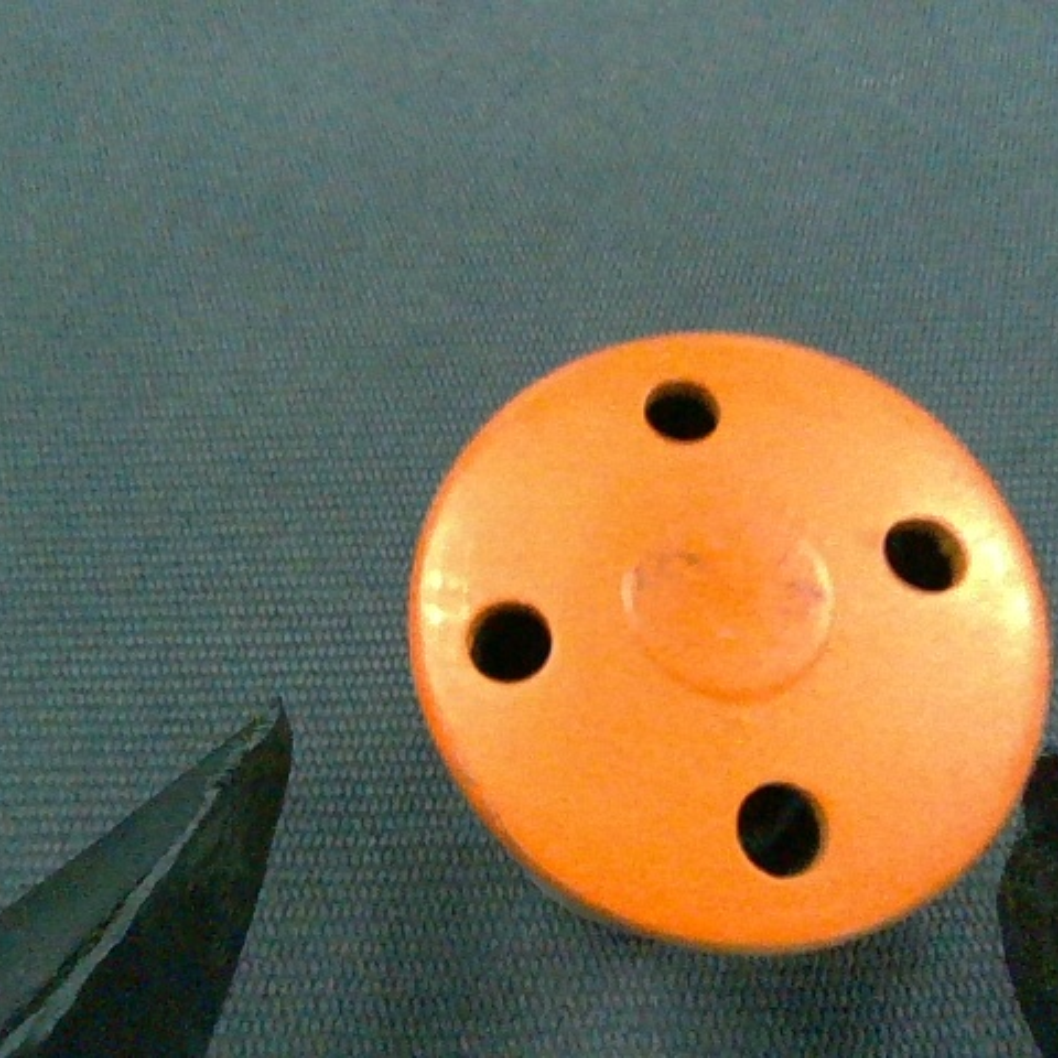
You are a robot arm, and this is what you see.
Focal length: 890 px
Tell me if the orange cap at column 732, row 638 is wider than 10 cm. no
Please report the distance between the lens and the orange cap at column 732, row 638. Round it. 7 cm
